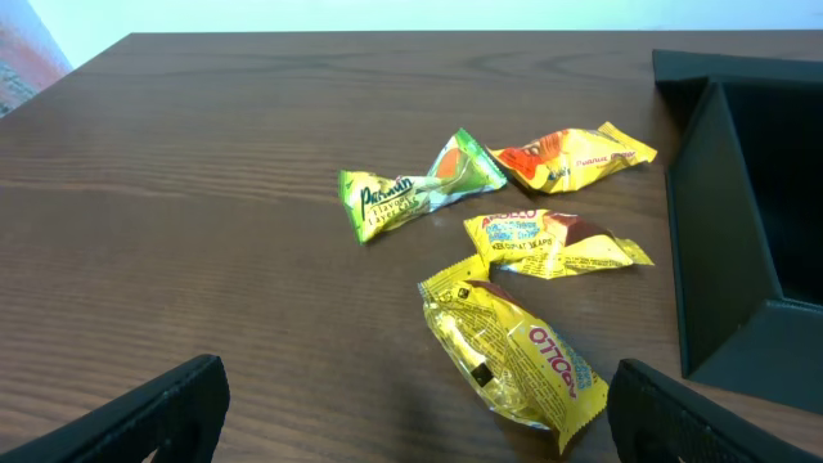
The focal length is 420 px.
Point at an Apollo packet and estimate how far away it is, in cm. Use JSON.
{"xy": [570, 158], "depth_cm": 31.1}
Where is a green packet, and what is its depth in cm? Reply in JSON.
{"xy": [383, 201], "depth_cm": 29.3}
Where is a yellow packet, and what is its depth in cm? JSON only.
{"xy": [535, 381], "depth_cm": 19.9}
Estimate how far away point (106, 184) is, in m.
0.37
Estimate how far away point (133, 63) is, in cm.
55.8
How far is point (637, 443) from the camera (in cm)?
8.4
